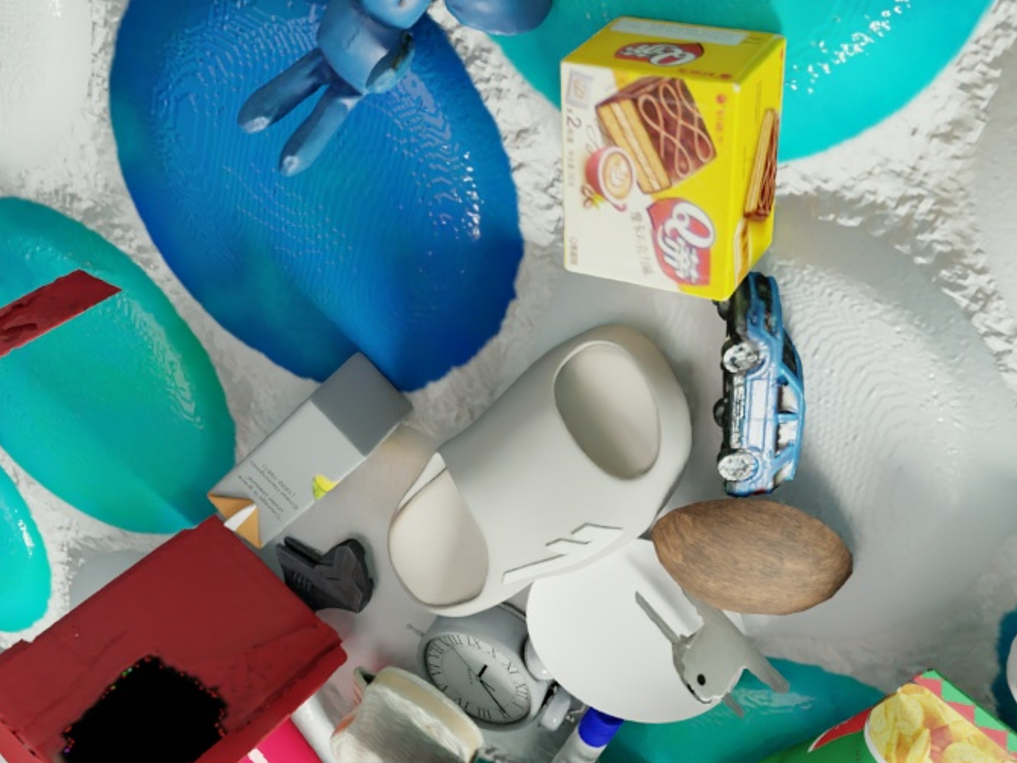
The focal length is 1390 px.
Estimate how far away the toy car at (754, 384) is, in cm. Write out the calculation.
Edge pixels: (758, 271), (758, 495)
Physical size ≈ 11.0 cm
Apparent size = 495 − 271 = 224 px
Distance = focal length × physical size / apparent size = 1390 × 11.0 / 224 = 68.3 cm
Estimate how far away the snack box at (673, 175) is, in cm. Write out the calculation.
Edge pixels: (673, 21), (673, 291)
Physical size ≈ 12.2 cm
Apparent size = 291 − 21 = 270 px
Distance = focal length × physical size / apparent size = 1390 × 12.2 / 270 = 62.8 cm
